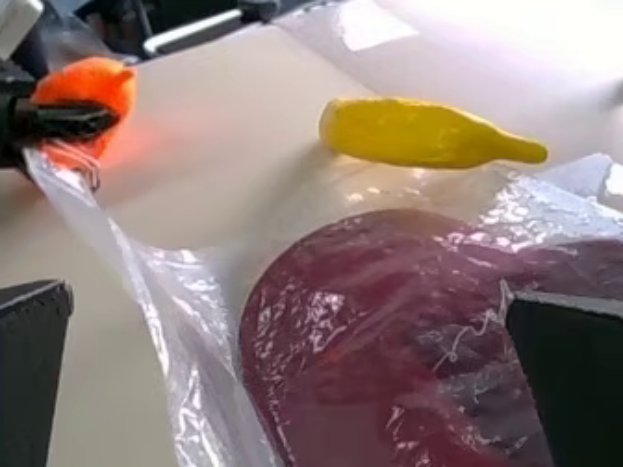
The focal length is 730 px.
closest to lens, pixel [583, 221] or the cap @ [427, 369]: cap @ [427, 369]
pixel [466, 273] distance to camera (inches): 10.3
pixel [416, 175] observed depth (inches): 15.4
farther of pixel [427, 201] and pixel [275, 95]: pixel [275, 95]
